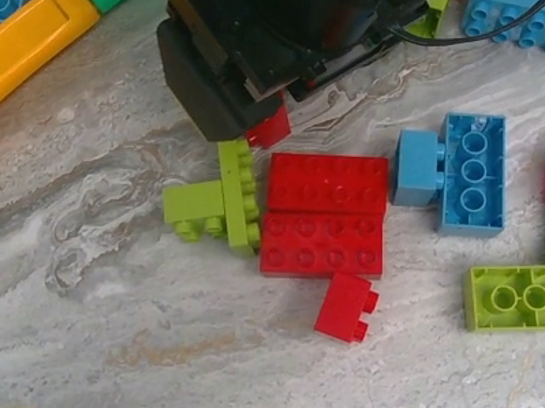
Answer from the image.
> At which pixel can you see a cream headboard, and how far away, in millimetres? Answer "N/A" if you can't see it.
N/A
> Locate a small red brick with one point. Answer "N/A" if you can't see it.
x=346, y=306
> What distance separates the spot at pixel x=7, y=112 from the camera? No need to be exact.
Approximately 349 mm.
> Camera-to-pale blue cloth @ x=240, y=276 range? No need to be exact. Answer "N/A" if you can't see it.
N/A
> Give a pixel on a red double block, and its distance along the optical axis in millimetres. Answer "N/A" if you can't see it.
x=323, y=213, 284 mm
